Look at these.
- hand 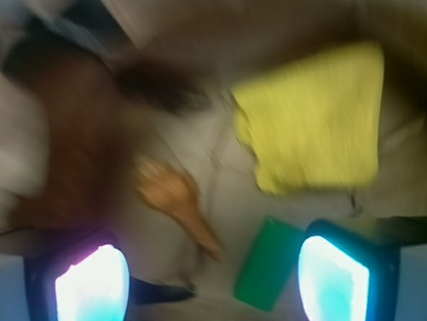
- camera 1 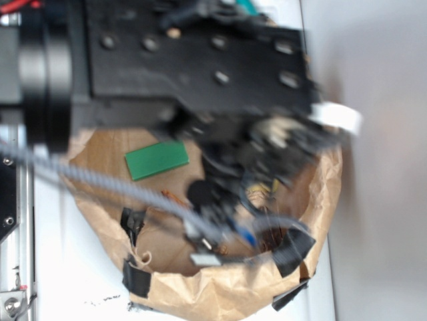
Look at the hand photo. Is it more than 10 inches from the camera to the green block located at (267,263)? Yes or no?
no

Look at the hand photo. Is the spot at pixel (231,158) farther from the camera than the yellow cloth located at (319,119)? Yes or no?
yes

